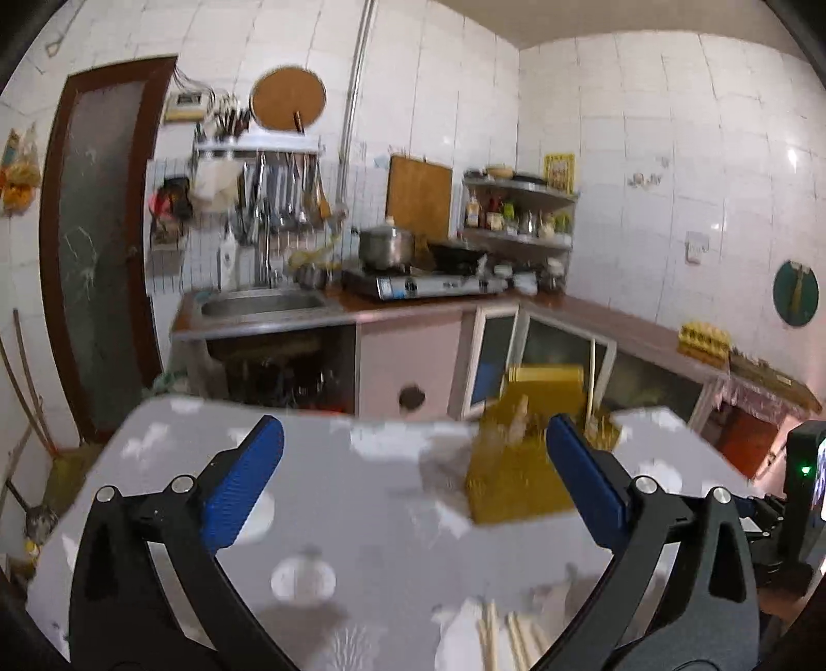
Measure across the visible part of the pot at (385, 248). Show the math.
Real span ~ 23.2 cm
Edge pixels: (358, 247), (414, 246)
Span in the image = sqrt((414 - 358)**2 + (247 - 246)**2) = 56 px
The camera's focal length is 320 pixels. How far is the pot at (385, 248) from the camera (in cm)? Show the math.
Distance from the camera = focal length * real span / span in the image = 320 * 23.2 / 56 = 132.6 cm
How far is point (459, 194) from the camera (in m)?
1.869
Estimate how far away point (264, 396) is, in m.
1.280
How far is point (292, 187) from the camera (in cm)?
126.7
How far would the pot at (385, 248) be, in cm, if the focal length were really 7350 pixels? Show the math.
Distance from the camera = focal length * real span / span in the image = 7350 * 23.2 / 56 = 3045.0 cm
